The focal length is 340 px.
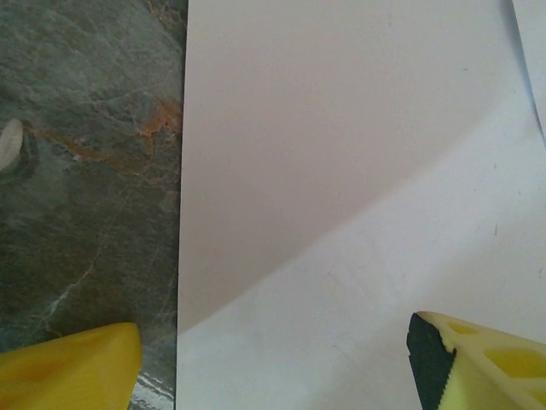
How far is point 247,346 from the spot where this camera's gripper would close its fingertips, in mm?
24

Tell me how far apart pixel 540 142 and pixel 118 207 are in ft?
0.584

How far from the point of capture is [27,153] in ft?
0.258

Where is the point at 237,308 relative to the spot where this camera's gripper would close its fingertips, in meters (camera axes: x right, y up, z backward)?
(-0.011, 0.002, -0.014)

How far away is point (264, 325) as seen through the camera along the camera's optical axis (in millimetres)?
113

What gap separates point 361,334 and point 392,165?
0.067 m

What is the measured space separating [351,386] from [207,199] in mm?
98

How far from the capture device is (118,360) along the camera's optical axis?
0.082 m

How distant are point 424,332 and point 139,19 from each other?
0.345 ft

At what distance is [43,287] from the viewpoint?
0.085 metres

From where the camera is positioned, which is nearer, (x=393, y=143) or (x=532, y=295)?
(x=393, y=143)

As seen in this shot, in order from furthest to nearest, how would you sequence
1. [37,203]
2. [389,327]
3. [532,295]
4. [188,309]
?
[532,295]
[389,327]
[188,309]
[37,203]

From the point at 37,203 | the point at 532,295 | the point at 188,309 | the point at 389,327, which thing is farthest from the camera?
the point at 532,295

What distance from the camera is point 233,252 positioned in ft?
0.340

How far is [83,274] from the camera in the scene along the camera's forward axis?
8.8 cm

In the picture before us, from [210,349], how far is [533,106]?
0.166m

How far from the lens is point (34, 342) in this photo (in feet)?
0.285

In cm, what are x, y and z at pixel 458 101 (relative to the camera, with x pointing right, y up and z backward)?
(7.3, 4.0, -12.8)

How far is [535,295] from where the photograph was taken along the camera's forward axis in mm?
174

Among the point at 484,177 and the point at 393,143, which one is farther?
the point at 484,177

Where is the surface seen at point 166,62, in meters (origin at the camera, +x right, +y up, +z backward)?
(-0.026, 0.037, -0.087)

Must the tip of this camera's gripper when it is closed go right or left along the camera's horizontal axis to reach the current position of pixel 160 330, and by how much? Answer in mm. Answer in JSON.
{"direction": "left", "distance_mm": 33}

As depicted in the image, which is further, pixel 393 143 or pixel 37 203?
pixel 393 143

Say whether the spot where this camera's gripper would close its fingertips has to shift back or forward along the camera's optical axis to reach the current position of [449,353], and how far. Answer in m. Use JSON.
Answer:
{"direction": "back", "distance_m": 0.021}

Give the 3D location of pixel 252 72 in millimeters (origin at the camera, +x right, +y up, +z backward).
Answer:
(-5, 38, -96)

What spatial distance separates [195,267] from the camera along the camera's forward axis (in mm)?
100
